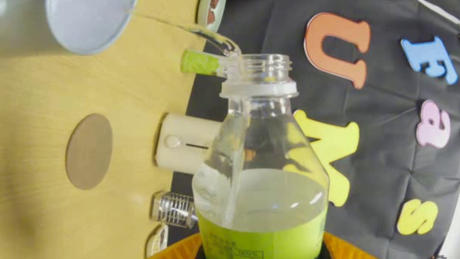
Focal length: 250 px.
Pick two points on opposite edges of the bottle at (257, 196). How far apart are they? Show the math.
Physical size: about 5.6 cm
Endpoints: (194, 196), (327, 196)
Size in pixels = 327 - 194 = 133 px
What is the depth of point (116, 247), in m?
0.409
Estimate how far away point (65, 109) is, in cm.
23.3
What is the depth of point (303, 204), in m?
0.096
